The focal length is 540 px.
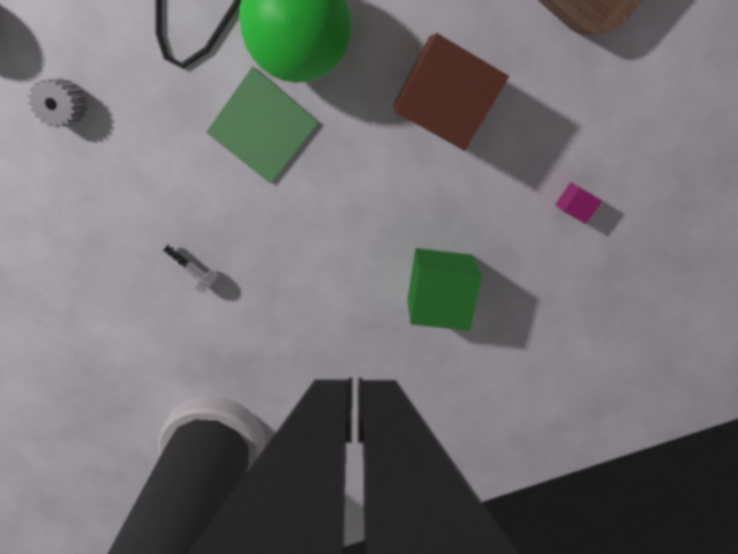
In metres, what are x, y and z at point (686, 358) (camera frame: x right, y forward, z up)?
(0.259, 0.442, -0.066)

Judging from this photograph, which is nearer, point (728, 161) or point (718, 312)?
point (728, 161)

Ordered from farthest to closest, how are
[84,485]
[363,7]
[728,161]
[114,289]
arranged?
1. [84,485]
2. [114,289]
3. [728,161]
4. [363,7]

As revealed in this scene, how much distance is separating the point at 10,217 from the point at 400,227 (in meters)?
0.296

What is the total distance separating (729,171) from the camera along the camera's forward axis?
38.4 centimetres

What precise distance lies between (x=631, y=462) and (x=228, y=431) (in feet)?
4.782

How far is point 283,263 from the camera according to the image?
0.415 m

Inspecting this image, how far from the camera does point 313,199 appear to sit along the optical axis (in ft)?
1.299

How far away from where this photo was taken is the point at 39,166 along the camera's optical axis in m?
0.389

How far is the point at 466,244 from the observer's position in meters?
0.408

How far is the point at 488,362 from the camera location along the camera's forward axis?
44.6 centimetres

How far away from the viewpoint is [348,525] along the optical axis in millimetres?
517

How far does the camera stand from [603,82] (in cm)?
36.3

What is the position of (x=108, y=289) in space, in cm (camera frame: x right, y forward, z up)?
(-20.7, 42.6, -1.0)

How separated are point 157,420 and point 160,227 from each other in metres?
0.180

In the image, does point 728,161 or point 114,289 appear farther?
point 114,289

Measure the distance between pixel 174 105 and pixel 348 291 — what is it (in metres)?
0.184
